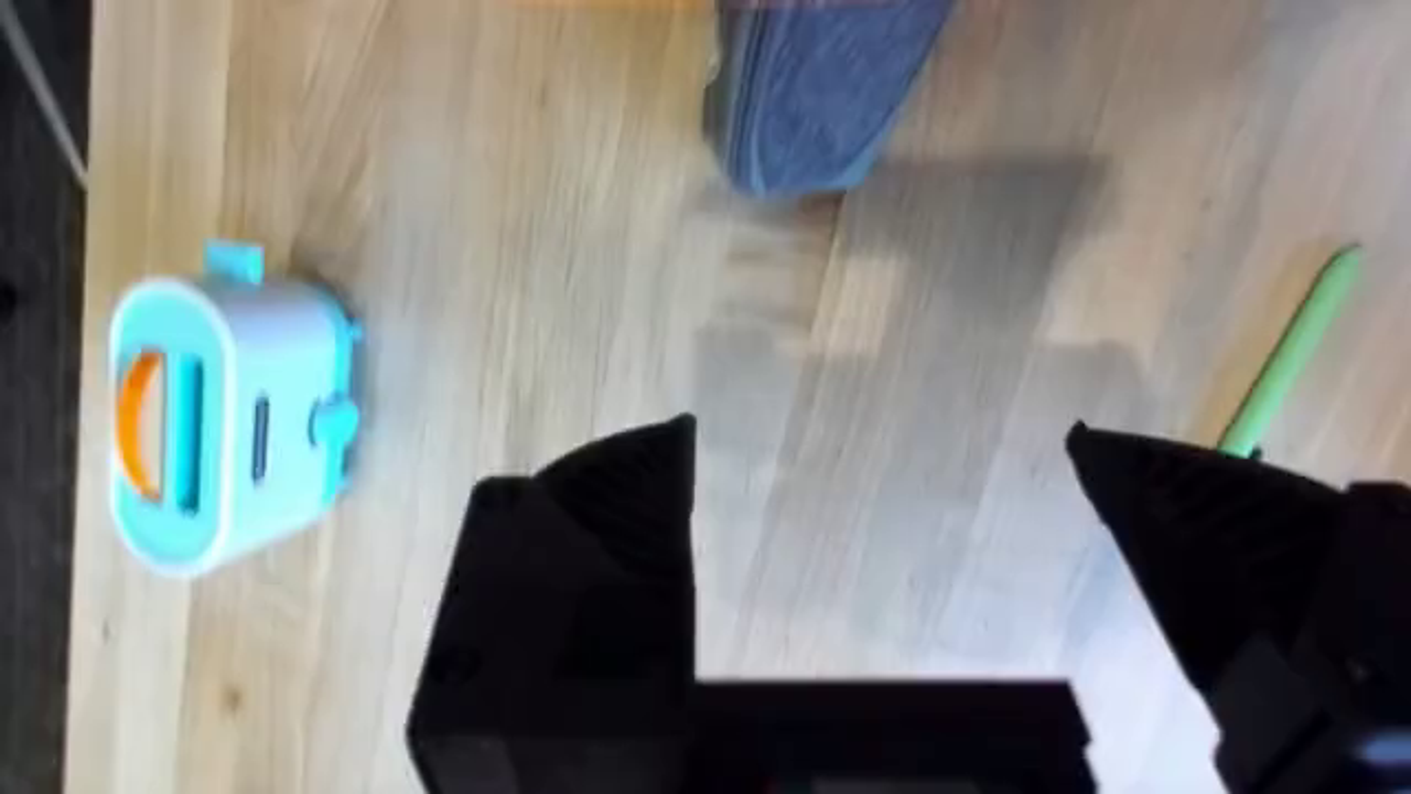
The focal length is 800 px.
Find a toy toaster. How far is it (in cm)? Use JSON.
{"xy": [232, 342], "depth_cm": 33.5}
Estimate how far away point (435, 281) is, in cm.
40.6
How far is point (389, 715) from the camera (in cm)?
46.1
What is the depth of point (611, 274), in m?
0.383
